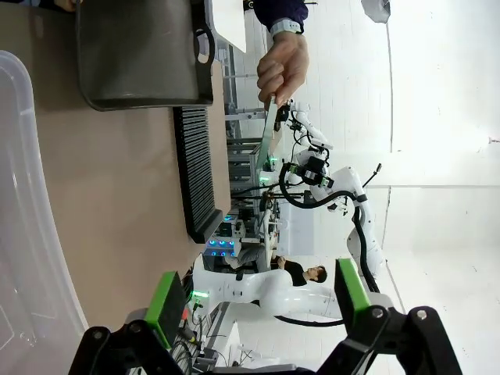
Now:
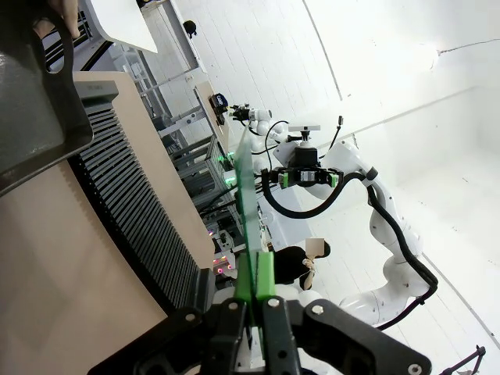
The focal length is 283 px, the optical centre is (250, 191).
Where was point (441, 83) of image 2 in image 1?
[486, 171]
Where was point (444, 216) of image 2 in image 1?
[441, 293]
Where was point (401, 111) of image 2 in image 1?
[440, 183]
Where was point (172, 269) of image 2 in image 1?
[200, 198]
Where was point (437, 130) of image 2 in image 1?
[467, 213]
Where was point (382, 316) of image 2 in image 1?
[330, 309]
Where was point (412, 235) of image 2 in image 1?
[376, 260]
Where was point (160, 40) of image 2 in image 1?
[252, 38]
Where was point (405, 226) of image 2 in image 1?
[372, 247]
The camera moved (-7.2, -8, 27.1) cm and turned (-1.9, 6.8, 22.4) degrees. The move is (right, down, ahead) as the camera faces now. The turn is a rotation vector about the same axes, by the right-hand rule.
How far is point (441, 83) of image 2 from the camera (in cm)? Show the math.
Same point in image 1: (486, 171)
Lens distortion: too large to triangulate
Depth ≈ 377.9 cm
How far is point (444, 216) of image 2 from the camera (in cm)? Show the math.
Same point in image 1: (441, 293)
Lens distortion: too large to triangulate
Depth ≈ 350.6 cm
